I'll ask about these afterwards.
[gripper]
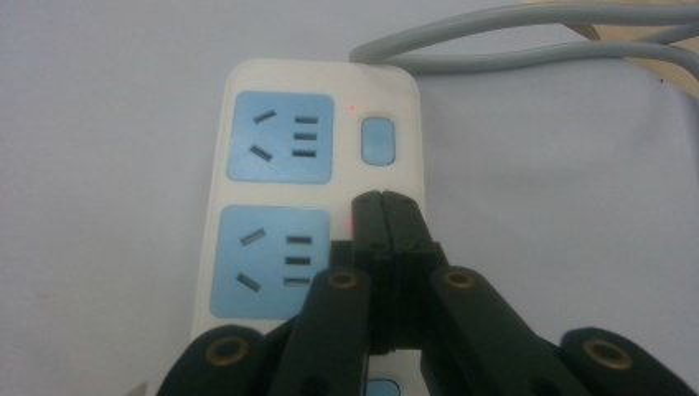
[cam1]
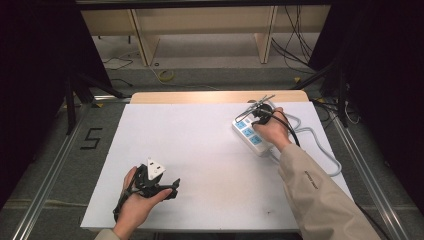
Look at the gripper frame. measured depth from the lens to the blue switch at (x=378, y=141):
5 inches
